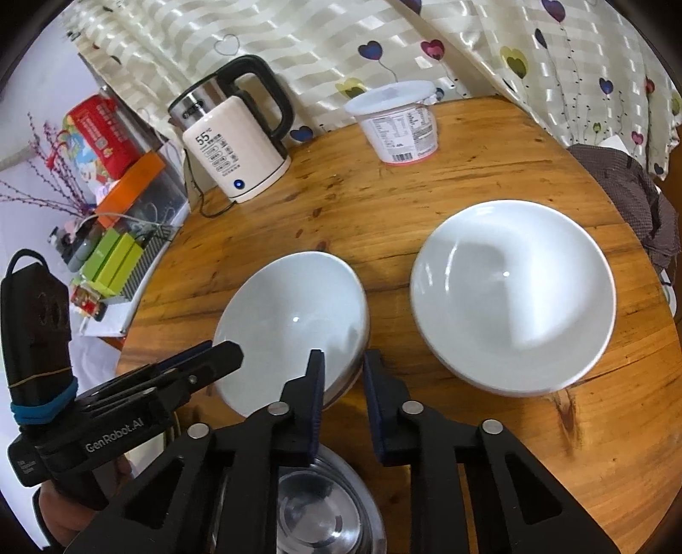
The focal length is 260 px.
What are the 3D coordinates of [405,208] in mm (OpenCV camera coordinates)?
(66, -83, 252)

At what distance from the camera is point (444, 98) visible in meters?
0.413

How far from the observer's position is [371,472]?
0.135 metres

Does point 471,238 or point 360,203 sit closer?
point 471,238

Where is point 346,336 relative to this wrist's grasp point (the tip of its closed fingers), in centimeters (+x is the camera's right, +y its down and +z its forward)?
(0.3, -0.8, 3.2)

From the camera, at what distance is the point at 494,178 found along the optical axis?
0.224 metres

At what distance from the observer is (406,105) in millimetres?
225

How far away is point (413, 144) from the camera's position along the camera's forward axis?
26.8 centimetres

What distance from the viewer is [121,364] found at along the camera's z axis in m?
0.352

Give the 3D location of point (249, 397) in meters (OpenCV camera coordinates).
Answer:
(-0.058, 0.069, 0.151)

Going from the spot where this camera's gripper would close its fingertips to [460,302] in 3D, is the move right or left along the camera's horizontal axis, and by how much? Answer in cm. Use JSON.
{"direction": "right", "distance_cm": 6.3}

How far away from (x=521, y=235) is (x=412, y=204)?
0.141 m

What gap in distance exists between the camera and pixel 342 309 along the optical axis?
0.169 metres

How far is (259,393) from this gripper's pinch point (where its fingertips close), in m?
0.068

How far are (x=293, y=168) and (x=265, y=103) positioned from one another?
147 millimetres

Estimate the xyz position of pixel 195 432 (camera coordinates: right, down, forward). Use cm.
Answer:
(-4.4, 4.3, 6.2)

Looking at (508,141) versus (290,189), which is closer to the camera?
(508,141)

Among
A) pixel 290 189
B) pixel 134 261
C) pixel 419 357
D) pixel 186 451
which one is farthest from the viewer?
pixel 134 261

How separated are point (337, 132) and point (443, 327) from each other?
18.94 inches

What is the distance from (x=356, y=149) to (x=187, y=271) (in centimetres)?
34.3

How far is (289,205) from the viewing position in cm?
35.3

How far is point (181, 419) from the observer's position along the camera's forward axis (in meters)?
0.220

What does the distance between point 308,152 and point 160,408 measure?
18.93 inches

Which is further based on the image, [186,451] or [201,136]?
[201,136]

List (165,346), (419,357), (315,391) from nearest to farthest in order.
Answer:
(315,391) < (419,357) < (165,346)

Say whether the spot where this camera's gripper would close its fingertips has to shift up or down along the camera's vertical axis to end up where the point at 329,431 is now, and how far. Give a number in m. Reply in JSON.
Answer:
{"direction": "down", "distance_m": 0.061}

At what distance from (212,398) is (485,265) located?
257mm
